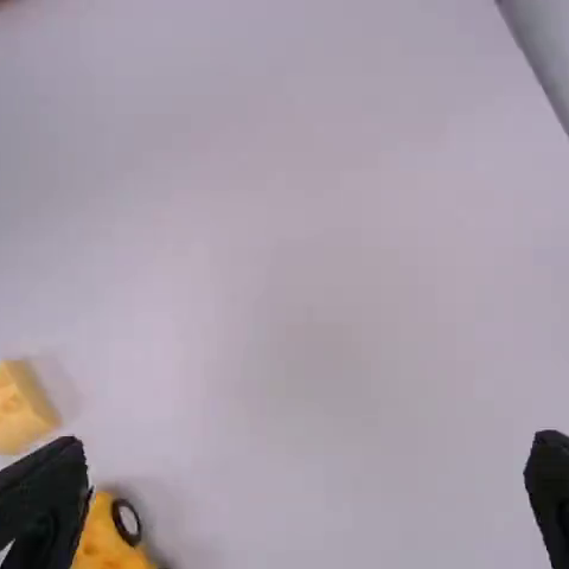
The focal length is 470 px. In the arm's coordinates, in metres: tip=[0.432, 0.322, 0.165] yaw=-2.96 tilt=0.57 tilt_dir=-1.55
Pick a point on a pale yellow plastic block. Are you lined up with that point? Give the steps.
Pale yellow plastic block: at (5, 406)
Spot straight below the gripper: (278, 381)
Error right in the picture ≈ -0.151 m
Error up in the picture ≈ -0.010 m
Picture right, in the arm's axes = (cos(yaw), sin(yaw)) = (cos(-2.96), sin(-2.96)) = (-0.984, -0.181)
Picture up, in the arm's axes = (-sin(yaw), cos(yaw)) = (0.181, -0.984)
Move = error right · picture right + error up · picture up = -0.151 · (-0.984, -0.181) + (-0.010) · (0.181, -0.984) = (0.147, 0.037) m
Goal = tip + move = (0.432, 0.322) + (0.147, 0.037) = (0.579, 0.359) m
Distance to move = √(0.147² + 0.037²) = 0.152 m
Lined up (within 0.02 m)? 0.152 ≥ 0.02, so no
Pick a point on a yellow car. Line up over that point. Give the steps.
Yellow car: at (110, 544)
Spot straight below the gripper: (278, 381)
Error right in the picture ≈ -0.090 m
Error up in the picture ≈ -0.083 m
Picture right, in the arm's axes = (cos(yaw), sin(yaw)) = (cos(-2.96), sin(-2.96)) = (-0.984, -0.181)
Picture up, in the arm's axes = (-sin(yaw), cos(yaw)) = (0.181, -0.984)
Move = error right · picture right + error up · picture up = -0.090 · (-0.984, -0.181) + (-0.083) · (0.181, -0.984) = (0.074, 0.098) m
Goal = tip + move = (0.432, 0.322) + (0.074, 0.098) = (0.506, 0.420) m
Distance to move = √(0.074² + 0.098²) = 0.123 m
Lined up before the move (within 0.02 m)? 0.123 ≥ 0.02, so no
